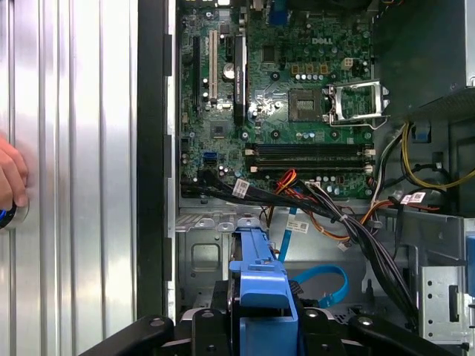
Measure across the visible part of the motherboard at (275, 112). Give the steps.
True span ≈ 20.7 cm
Endpoints: (275, 184), (277, 24)
Span in the image = √((277 − 275)² + (184 − 24)²) = 160 px
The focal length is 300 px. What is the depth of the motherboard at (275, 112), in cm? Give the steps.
Distance = focal length × true span ÷ span in the image = 300 × 20.7 ÷ 160 = 38.8 cm
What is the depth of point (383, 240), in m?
0.334
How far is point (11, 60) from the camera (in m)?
0.387
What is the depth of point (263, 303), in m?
0.111
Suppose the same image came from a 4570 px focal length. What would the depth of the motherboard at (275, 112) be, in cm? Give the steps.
Distance = focal length × true span ÷ span in the image = 4570 × 20.7 ÷ 160 = 591.2 cm
